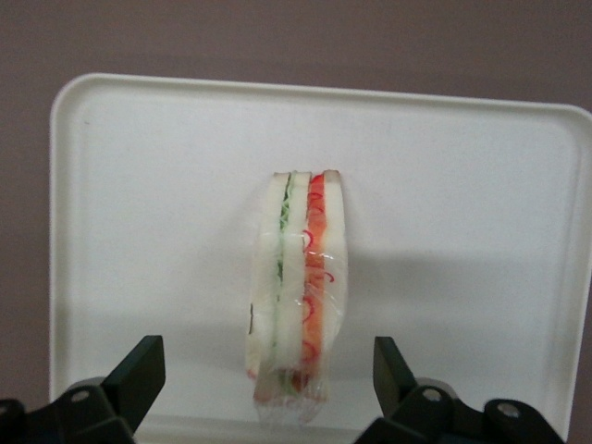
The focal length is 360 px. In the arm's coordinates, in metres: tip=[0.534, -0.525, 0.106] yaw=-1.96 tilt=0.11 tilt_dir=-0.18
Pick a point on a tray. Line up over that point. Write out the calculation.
Tray: at (467, 191)
Going straight down, the gripper lands at: (276, 323)
Gap right in the picture: about 0.131 m
Gap up in the picture: about 0.070 m
Picture right, in the arm's axes = (cos(yaw), sin(yaw)) = (cos(-1.96), sin(-1.96)) = (-0.379, -0.925)
Picture up, in the arm's axes = (-sin(yaw), cos(yaw)) = (0.925, -0.379)
Move = gap right * picture right + gap up * picture up = 0.131 * (-0.379, -0.925) + 0.070 * (0.925, -0.379) = (0.015, -0.148) m
Target = tip + move = (0.534, -0.525) + (0.015, -0.148) = (0.549, -0.673) m
Distance to move = sqrt(0.015^2 + (-0.148)^2) = 0.149 m
Lined up already (within 0.02 m)? 0.149 >= 0.02, so no
